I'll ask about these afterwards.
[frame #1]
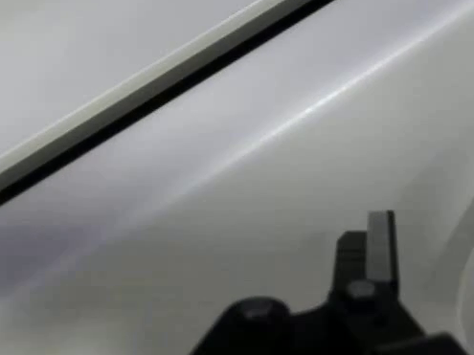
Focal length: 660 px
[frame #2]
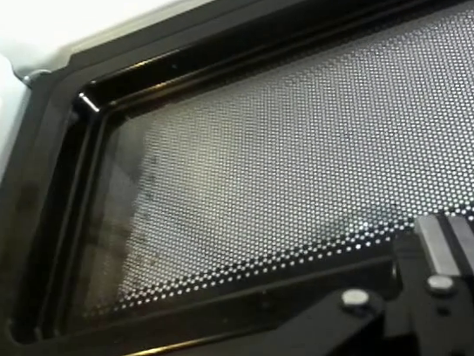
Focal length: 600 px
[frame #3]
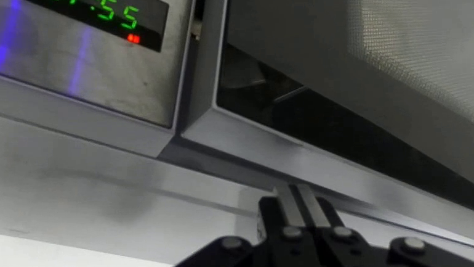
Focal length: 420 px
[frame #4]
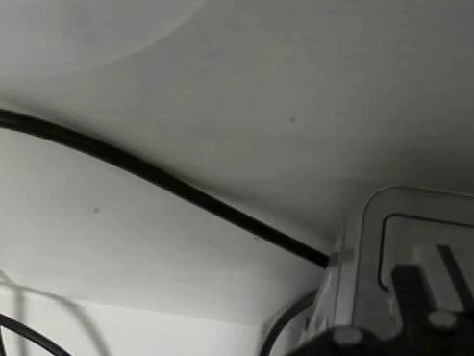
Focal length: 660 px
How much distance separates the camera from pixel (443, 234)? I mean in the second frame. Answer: Around 0.146 m.
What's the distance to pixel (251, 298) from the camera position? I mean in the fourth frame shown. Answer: Around 0.439 m.
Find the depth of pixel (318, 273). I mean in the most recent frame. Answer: Around 0.366 m.
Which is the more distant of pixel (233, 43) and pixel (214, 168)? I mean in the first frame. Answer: Pixel (233, 43).
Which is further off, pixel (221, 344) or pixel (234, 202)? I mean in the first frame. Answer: Pixel (234, 202).
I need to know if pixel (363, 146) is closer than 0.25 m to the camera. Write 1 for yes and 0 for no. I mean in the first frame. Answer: 1
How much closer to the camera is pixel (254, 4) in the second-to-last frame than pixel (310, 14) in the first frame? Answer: 0.030 m.
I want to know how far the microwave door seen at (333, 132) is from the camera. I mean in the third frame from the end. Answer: Around 0.275 m.
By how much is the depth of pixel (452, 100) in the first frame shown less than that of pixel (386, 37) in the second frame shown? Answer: 0.094 m.
